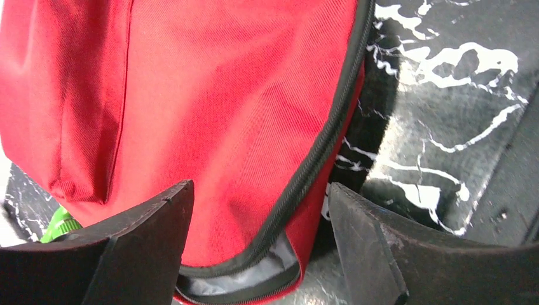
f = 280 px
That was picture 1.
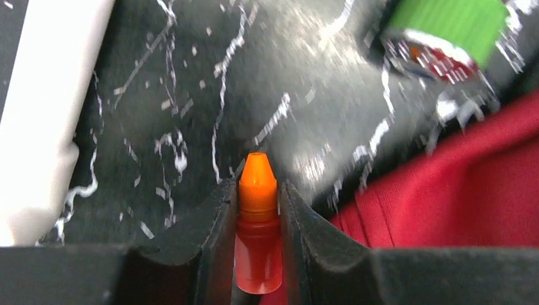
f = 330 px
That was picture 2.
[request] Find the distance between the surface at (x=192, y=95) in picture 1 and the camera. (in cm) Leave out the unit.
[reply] 16.8
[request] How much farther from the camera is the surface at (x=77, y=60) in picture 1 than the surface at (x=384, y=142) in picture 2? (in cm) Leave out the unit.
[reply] 4.1
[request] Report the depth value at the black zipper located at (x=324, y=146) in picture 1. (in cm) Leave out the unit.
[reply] 13.1
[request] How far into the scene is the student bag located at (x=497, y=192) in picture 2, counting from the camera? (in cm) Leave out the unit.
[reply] 13.4
